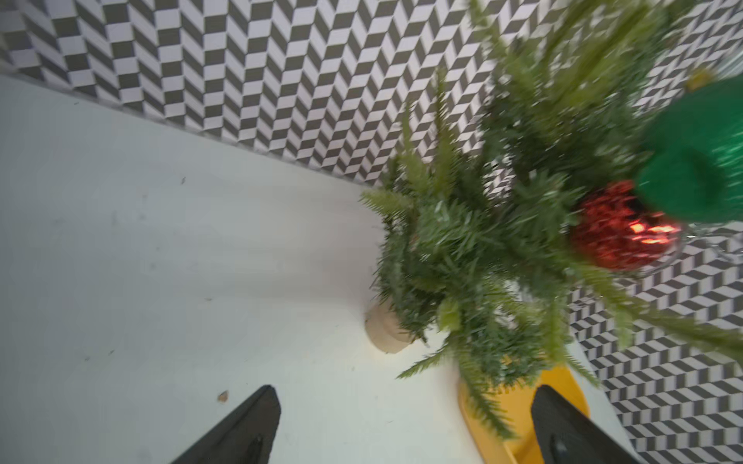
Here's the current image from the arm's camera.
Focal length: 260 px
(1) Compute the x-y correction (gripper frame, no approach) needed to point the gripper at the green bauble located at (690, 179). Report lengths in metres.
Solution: right 0.132 and up 0.061
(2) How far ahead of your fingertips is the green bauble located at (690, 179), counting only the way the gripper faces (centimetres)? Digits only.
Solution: 5.2
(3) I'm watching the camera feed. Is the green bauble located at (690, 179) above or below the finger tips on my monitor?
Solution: above
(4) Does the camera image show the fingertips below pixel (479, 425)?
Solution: no
